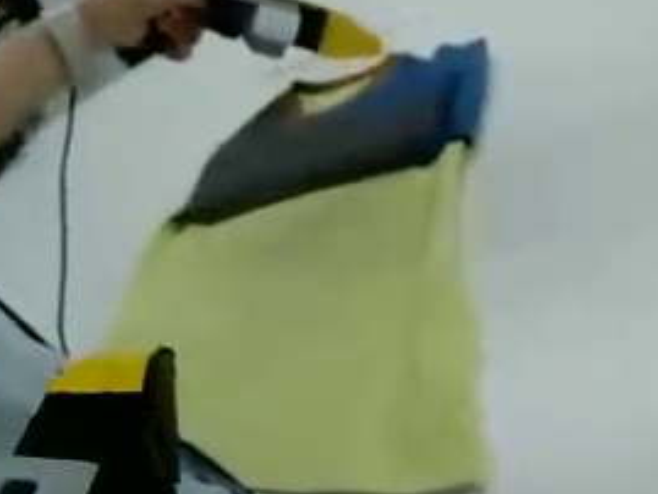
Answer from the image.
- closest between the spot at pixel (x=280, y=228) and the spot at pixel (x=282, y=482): spot at pixel (x=282, y=482)
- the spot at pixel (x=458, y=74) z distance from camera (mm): 424
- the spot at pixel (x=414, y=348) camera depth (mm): 281
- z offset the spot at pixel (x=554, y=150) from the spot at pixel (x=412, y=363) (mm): 44
